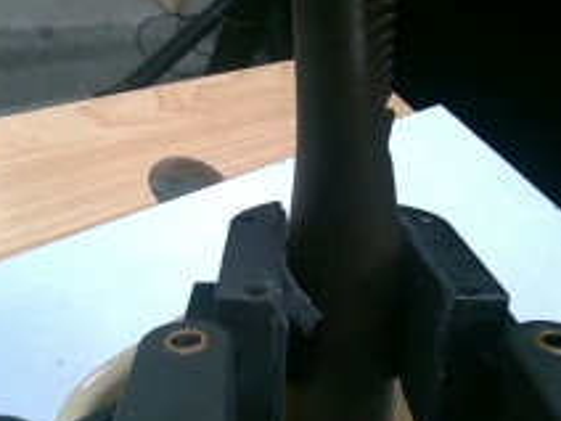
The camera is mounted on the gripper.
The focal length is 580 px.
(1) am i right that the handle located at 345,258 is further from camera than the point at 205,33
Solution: no
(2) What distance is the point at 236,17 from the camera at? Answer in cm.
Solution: about 142.5 centimeters
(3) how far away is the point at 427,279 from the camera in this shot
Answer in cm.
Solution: about 8.4 centimeters
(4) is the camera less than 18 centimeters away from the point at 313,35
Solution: yes
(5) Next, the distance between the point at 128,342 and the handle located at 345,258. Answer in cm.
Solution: about 16.9 centimeters
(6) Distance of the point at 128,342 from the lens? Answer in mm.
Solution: about 233 millimeters
